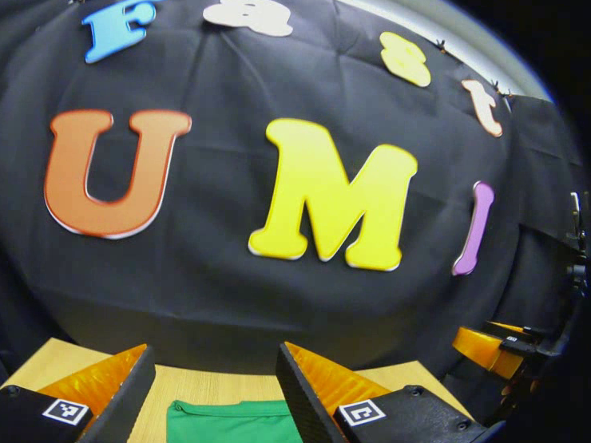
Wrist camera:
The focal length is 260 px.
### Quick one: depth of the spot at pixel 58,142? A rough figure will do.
31 centimetres

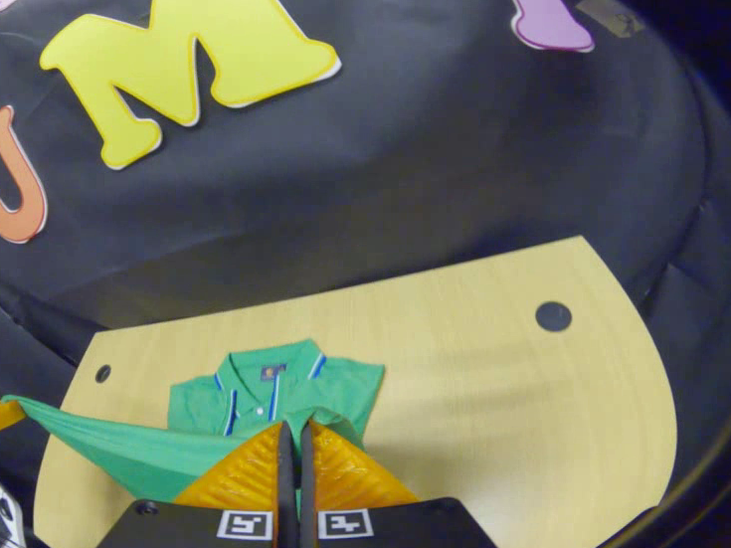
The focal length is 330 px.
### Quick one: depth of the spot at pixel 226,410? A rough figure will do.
37 centimetres

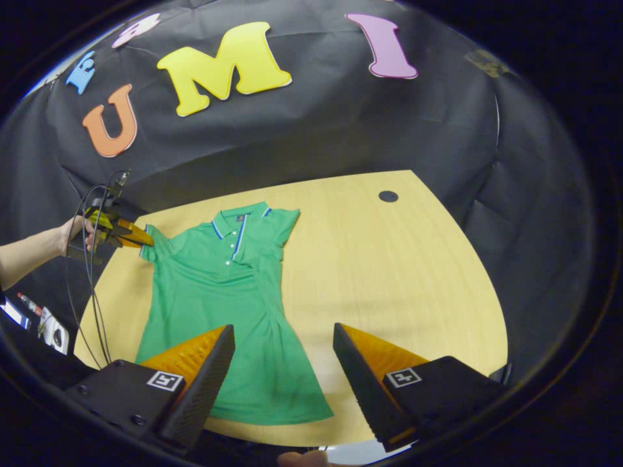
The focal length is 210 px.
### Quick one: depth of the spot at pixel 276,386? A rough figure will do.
22 centimetres

